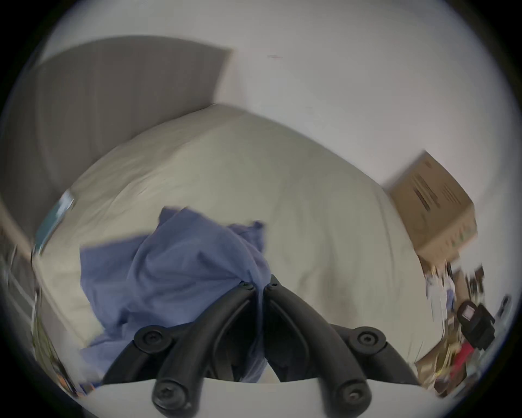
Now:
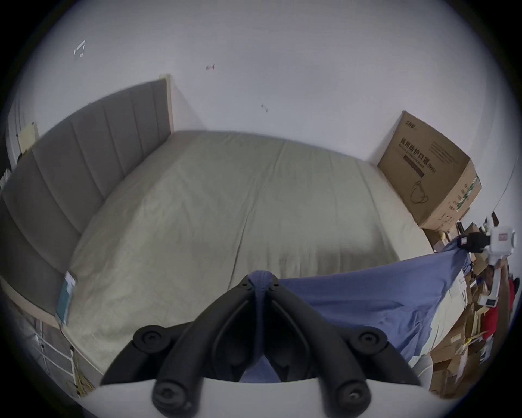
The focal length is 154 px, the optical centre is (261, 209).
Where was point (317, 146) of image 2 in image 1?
[343, 159]
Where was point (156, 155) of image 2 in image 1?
[198, 115]
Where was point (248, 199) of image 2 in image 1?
[288, 179]
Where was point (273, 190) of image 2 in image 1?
[309, 180]
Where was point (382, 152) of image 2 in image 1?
[396, 184]
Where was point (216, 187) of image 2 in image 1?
[259, 160]
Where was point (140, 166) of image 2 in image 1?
[180, 119]
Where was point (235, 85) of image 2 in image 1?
[290, 81]
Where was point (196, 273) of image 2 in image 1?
[234, 227]
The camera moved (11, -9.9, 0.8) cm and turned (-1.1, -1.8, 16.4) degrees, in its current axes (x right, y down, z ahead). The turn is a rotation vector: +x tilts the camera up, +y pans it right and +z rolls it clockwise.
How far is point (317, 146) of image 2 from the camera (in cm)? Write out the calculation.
Match in image 1: (343, 159)
Lens distortion: too large to triangulate
Estimated depth ≈ 90.6 cm
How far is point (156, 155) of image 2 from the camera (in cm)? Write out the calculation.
Match in image 1: (198, 115)
Lens distortion: too large to triangulate
Estimated depth ≈ 60.7 cm
